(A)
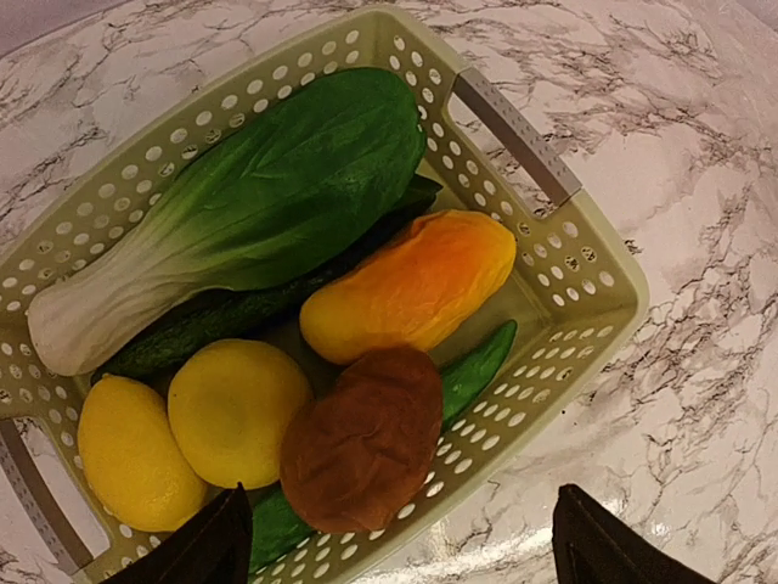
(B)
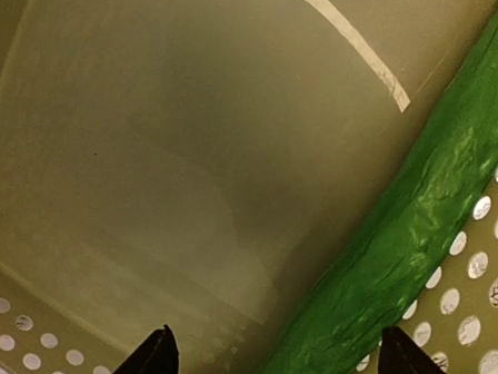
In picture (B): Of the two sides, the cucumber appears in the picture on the right.
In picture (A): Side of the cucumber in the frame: left.
